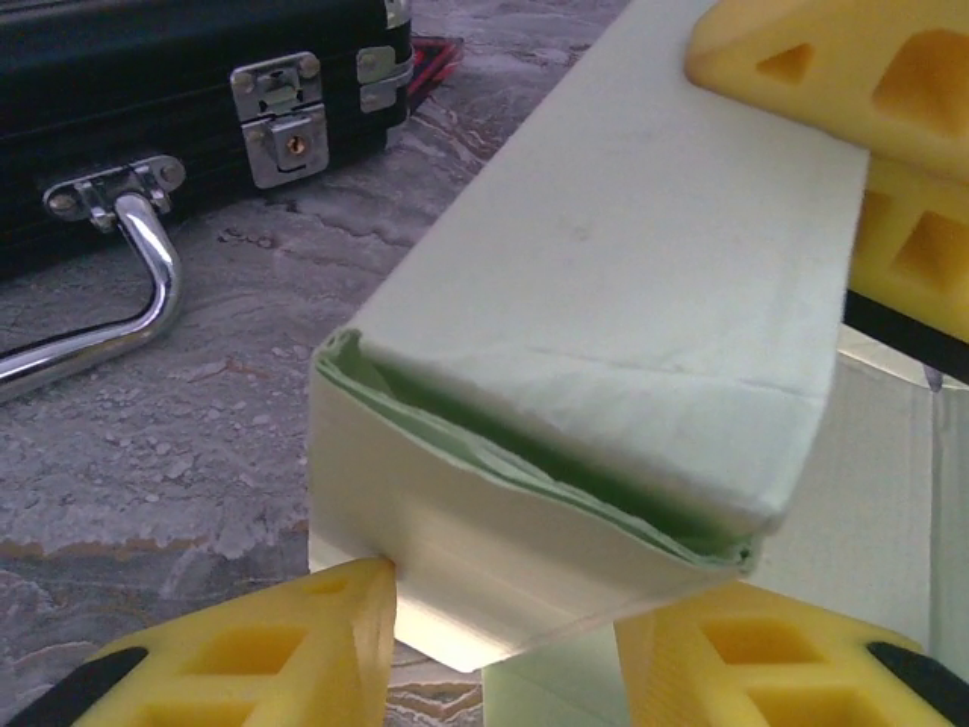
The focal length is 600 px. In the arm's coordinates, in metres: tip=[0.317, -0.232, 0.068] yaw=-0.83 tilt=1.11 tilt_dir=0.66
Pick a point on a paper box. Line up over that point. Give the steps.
Paper box: at (606, 303)
Spot straight below the gripper: (500, 588)
Gap right in the image ≈ 0.001 m
Gap up in the image ≈ 0.009 m
Image right, in the arm's axes = (cos(yaw), sin(yaw)) = (cos(-0.83), sin(-0.83)) = (0.675, -0.738)
Image up, in the arm's axes = (-sin(yaw), cos(yaw)) = (0.738, 0.675)
Move = gap right * image right + gap up * image up = 0.001 * (0.675, -0.738) + 0.009 * (0.738, 0.675) = (0.007, 0.005) m
Target = tip + move = (0.317, -0.232) + (0.007, 0.005) = (0.324, -0.227) m
Distance to move = sqrt(0.007^2 + 0.005^2) = 0.009 m
Lined up before the move (within 0.02 m)? 0.009 < 0.02, so yes
